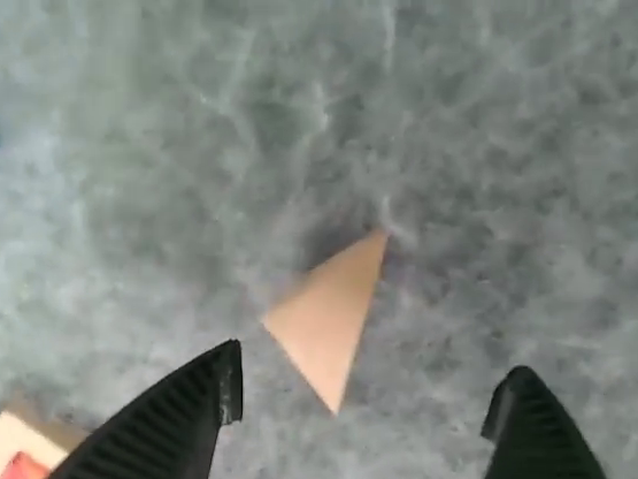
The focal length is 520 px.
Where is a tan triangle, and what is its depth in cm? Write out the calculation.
Location: (317, 322)
Edge pixels: (283, 299), (364, 323)
Size in the image = √((364 - 283)² + (323 - 299)²) = 84 px
Actual size ≈ 2.1 cm
Depth = focal length · actual size / size in the image = 520 · 2.1 / 84 = 13.0 cm
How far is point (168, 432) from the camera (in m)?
0.096
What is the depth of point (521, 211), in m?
0.114
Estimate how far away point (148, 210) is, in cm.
13.0
